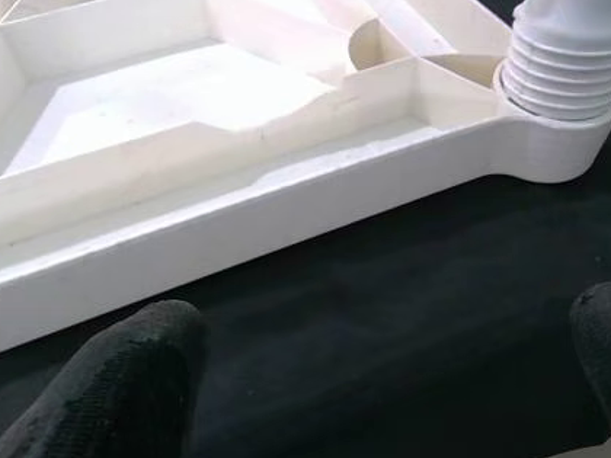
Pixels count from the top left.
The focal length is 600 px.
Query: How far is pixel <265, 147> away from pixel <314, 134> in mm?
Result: Roughly 23 mm
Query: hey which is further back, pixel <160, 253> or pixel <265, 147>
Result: Pixel <265, 147>
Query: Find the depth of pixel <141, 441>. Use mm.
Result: Roughly 72 mm
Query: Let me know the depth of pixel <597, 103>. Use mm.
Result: Roughly 231 mm
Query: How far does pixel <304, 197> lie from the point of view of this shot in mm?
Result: Roughly 225 mm
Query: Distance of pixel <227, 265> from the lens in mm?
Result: Roughly 236 mm
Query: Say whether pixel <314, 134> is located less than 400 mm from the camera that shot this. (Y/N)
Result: Y
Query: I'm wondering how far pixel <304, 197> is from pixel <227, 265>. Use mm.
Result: Roughly 42 mm
